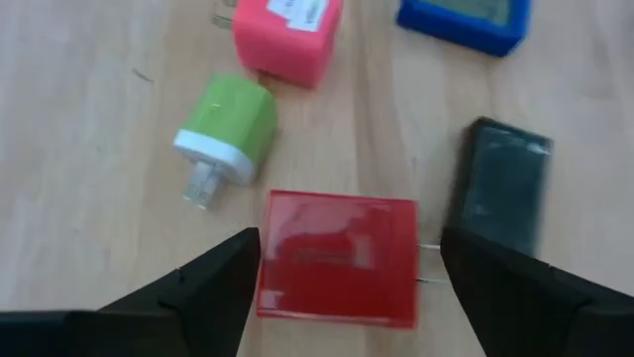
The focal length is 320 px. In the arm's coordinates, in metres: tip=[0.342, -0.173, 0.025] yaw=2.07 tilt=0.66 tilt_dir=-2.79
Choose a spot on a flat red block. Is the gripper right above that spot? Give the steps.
Flat red block: pixel (339, 259)
Where the gripper would land: (345, 240)
Gap right in the picture: about -0.002 m
Gap up in the picture: about -0.007 m
Picture right, in the arm's axes = (cos(yaw), sin(yaw)) = (cos(2.07), sin(2.07)) = (-0.479, 0.878)
Picture up, in the arm's axes = (-sin(yaw), cos(yaw)) = (-0.878, -0.479)
Move = gap right * picture right + gap up * picture up = -0.002 * (-0.479, 0.878) + (-0.007) * (-0.878, -0.479) = (0.007, 0.002) m
New position = tip + move = (0.342, -0.173) + (0.007, 0.002) = (0.349, -0.171) m
Length of the move = sqrt(0.007^2 + 0.002^2) = 0.007 m
Lined up (within 0.02 m)? 0.007 < 0.02, so yes
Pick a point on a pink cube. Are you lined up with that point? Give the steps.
Pink cube: pixel (287, 36)
Where the gripper would land: (345, 240)
Gap right in the picture: about -0.024 m
Gap up in the picture: about 0.080 m
Picture right, in the arm's axes = (cos(yaw), sin(yaw)) = (cos(2.07), sin(2.07)) = (-0.479, 0.878)
Picture up, in the arm's axes = (-sin(yaw), cos(yaw)) = (-0.878, -0.479)
Move = gap right * picture right + gap up * picture up = -0.024 * (-0.479, 0.878) + 0.080 * (-0.878, -0.479) = (-0.059, -0.059) m
New position = tip + move = (0.342, -0.173) + (-0.059, -0.059) = (0.283, -0.232) m
Length of the move = sqrt((-0.059)^2 + (-0.059)^2) = 0.083 m
Lined up (within 0.02 m)? 0.083 >= 0.02, so no
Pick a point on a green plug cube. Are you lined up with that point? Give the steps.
Green plug cube: pixel (226, 126)
Where the gripper would land: (345, 240)
Gap right in the picture: about -0.045 m
Gap up in the picture: about 0.043 m
Picture right, in the arm's axes = (cos(yaw), sin(yaw)) = (cos(2.07), sin(2.07)) = (-0.479, 0.878)
Picture up, in the arm's axes = (-sin(yaw), cos(yaw)) = (-0.878, -0.479)
Move = gap right * picture right + gap up * picture up = -0.045 * (-0.479, 0.878) + 0.043 * (-0.878, -0.479) = (-0.016, -0.060) m
New position = tip + move = (0.342, -0.173) + (-0.016, -0.060) = (0.326, -0.233) m
Length of the move = sqrt((-0.016)^2 + (-0.060)^2) = 0.062 m
Lined up (within 0.02 m)? 0.062 >= 0.02, so no
